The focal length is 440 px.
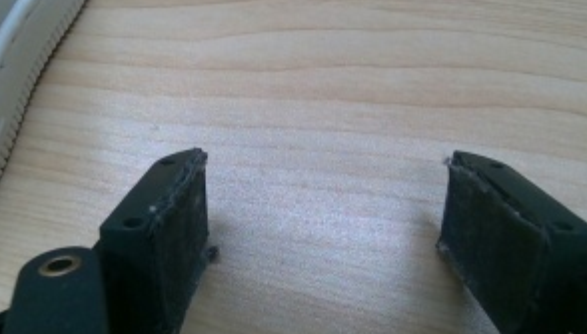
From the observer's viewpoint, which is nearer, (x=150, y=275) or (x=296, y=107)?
(x=150, y=275)

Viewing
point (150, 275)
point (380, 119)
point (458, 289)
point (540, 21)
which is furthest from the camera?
point (540, 21)

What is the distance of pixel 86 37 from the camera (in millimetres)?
139

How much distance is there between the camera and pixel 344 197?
113mm

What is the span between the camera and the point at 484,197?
0.078 m

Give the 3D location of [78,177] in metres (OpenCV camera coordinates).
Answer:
(-0.057, 0.003, 0.115)

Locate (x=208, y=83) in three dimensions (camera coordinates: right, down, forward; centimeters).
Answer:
(-2.6, -2.5, 13.1)

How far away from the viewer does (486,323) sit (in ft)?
0.322

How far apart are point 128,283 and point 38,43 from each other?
95 mm

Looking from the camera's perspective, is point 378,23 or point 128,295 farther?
point 378,23

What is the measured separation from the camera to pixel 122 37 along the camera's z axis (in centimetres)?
14.0

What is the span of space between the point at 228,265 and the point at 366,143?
5.0 cm

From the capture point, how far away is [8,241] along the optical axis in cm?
10.6

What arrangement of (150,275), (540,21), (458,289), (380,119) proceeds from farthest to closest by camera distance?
1. (540,21)
2. (380,119)
3. (458,289)
4. (150,275)

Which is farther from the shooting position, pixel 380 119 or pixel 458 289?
pixel 380 119

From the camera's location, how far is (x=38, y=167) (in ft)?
0.381

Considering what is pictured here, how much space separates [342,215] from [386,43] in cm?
6.2

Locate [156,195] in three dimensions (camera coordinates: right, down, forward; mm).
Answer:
(-23, 5, 73)

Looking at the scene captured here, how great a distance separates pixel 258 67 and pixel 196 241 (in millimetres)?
67

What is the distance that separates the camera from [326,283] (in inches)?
4.02

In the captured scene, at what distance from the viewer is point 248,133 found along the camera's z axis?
122mm

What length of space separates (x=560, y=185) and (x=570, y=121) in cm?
2.3

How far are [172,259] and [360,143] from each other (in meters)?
0.066
